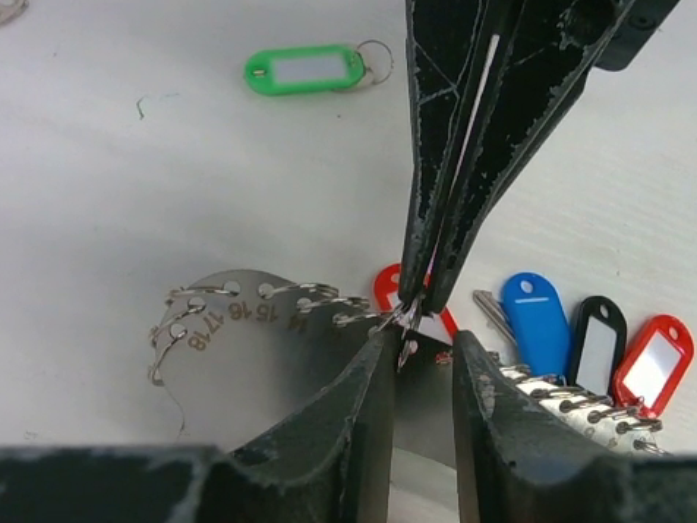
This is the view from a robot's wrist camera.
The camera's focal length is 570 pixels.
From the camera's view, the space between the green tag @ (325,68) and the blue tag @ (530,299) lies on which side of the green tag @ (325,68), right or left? right
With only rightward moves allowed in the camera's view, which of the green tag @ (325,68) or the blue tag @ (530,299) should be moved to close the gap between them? the green tag
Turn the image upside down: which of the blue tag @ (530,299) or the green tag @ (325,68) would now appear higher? the blue tag
